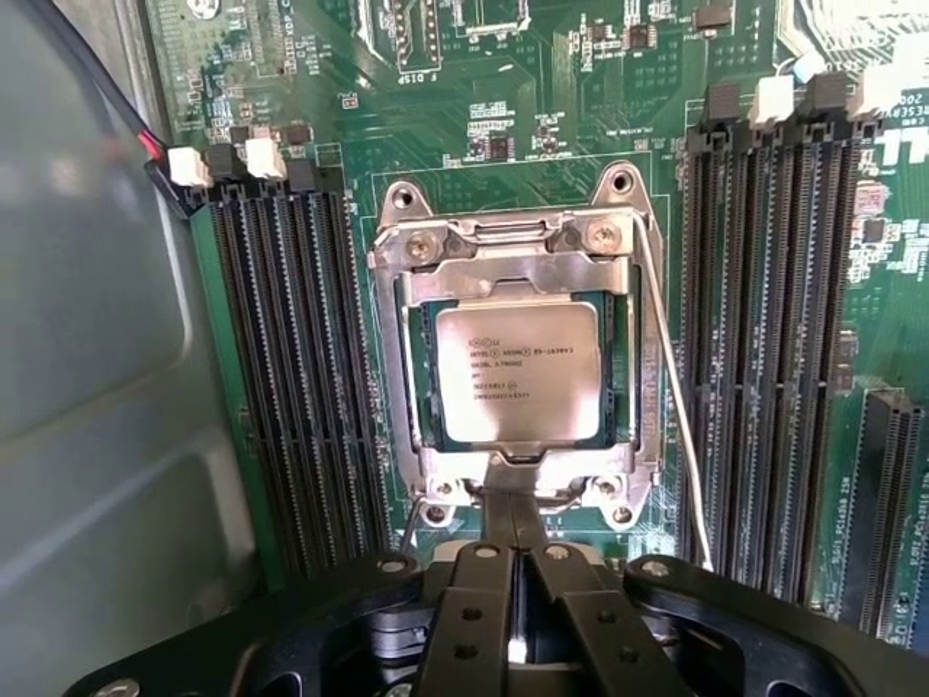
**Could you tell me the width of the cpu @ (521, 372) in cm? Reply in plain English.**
For the cpu @ (521, 372), the width is 4.4cm.

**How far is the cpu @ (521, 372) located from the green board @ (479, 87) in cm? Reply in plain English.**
The cpu @ (521, 372) and the green board @ (479, 87) sit about 7.3cm from each other.

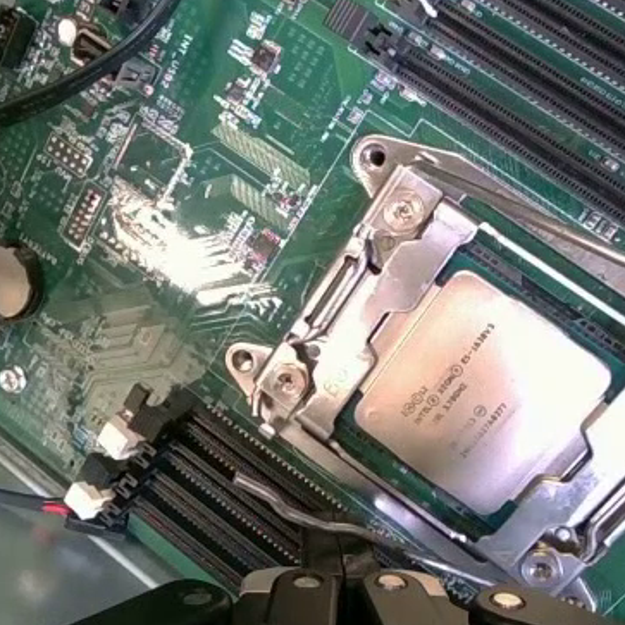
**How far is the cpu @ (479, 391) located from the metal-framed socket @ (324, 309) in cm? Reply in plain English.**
The cpu @ (479, 391) and the metal-framed socket @ (324, 309) sit about 3.8cm from each other.

